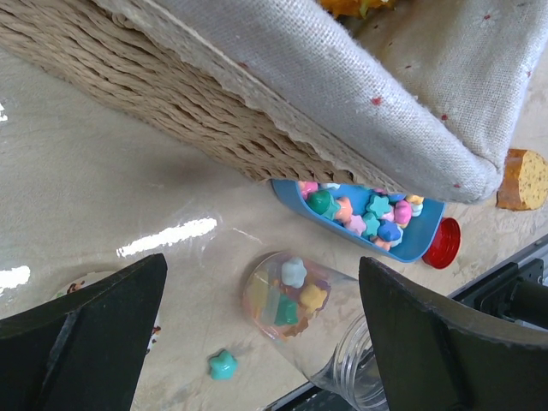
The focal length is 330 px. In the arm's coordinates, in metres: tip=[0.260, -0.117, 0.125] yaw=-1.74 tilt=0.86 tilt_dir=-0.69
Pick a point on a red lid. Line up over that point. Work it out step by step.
Red lid: at (442, 252)
Going straight down, the gripper lands at: (188, 224)
Offset right in the picture: about 0.323 m
Offset up in the picture: about -0.063 m
Picture right, in the arm's axes = (cos(yaw), sin(yaw)) = (cos(-1.74), sin(-1.74)) = (-0.168, -0.986)
Picture up, in the arm's axes = (-sin(yaw), cos(yaw)) = (0.986, -0.168)
Move = offset right * picture right + offset up * picture up = 0.323 * (-0.168, -0.986) + (-0.063) * (0.986, -0.168) = (-0.116, -0.308) m
New position = tip + move = (0.260, -0.117) + (-0.116, -0.308) = (0.144, -0.425) m
Distance to move = sqrt((-0.116)^2 + (-0.308)^2) = 0.329 m
Already lined up (within 0.02 m)? 0.329 >= 0.02, so no
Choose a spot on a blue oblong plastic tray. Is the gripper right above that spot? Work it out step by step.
Blue oblong plastic tray: at (419, 233)
Going straight down, the gripper lands at: (188, 224)
Offset right in the picture: about 0.234 m
Offset up in the picture: about -0.025 m
Picture right, in the arm's axes = (cos(yaw), sin(yaw)) = (cos(-1.74), sin(-1.74)) = (-0.168, -0.986)
Picture up, in the arm's axes = (-sin(yaw), cos(yaw)) = (0.986, -0.168)
Move = offset right * picture right + offset up * picture up = 0.234 * (-0.168, -0.986) + (-0.025) * (0.986, -0.168) = (-0.064, -0.227) m
New position = tip + move = (0.260, -0.117) + (-0.064, -0.227) = (0.196, -0.344) m
Distance to move = sqrt((-0.064)^2 + (-0.227)^2) = 0.236 m
Lined up (within 0.02 m)? 0.236 >= 0.02, so no
